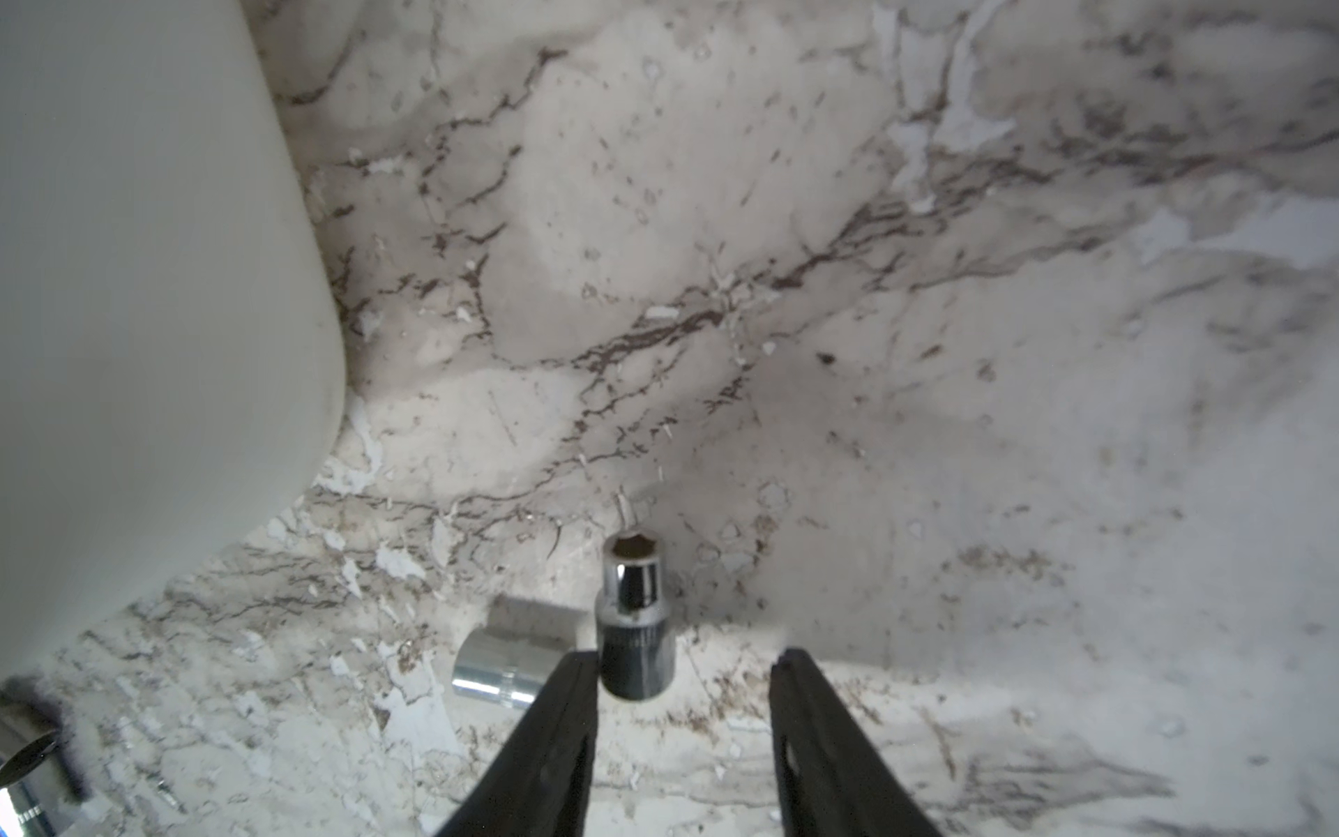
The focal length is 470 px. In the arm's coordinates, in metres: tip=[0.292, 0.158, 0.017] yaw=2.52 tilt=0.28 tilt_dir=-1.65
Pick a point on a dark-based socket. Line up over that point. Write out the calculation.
Dark-based socket: pixel (637, 629)
Spot straight below the gripper: (677, 665)
Gap right in the image ≈ -0.008 m
Gap up in the image ≈ 0.009 m
Image right, in the arm's axes = (cos(yaw), sin(yaw)) = (cos(2.52), sin(2.52)) = (-0.813, 0.582)
Image up, in the arm's axes = (-sin(yaw), cos(yaw)) = (-0.582, -0.813)
Move = gap right × image right + gap up × image up = -0.008 × (-0.813, 0.582) + 0.009 × (-0.582, -0.813) = (0.001, -0.012) m
Target = tip + move = (0.292, 0.158) + (0.001, -0.012) = (0.293, 0.146) m
Distance to move = √(0.001² + (-0.012)²) = 0.012 m
Lined up before the move (within 0.02 m)? 0.012 < 0.02, so yes
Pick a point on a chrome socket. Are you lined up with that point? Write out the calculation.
Chrome socket: pixel (508, 664)
Spot straight below the gripper: (677, 665)
Gap right in the image ≈ -0.038 m
Gap up in the image ≈ -0.004 m
Image right, in the arm's axes = (cos(yaw), sin(yaw)) = (cos(2.52), sin(2.52)) = (-0.813, 0.582)
Image up, in the arm's axes = (-sin(yaw), cos(yaw)) = (-0.582, -0.813)
Move = gap right × image right + gap up × image up = -0.038 × (-0.813, 0.582) + (-0.004) × (-0.582, -0.813) = (0.033, -0.019) m
Target = tip + move = (0.292, 0.158) + (0.033, -0.019) = (0.325, 0.139) m
Distance to move = √(0.033² + (-0.019)²) = 0.038 m
Lined up (within 0.02 m)? 0.038 ≥ 0.02, so no
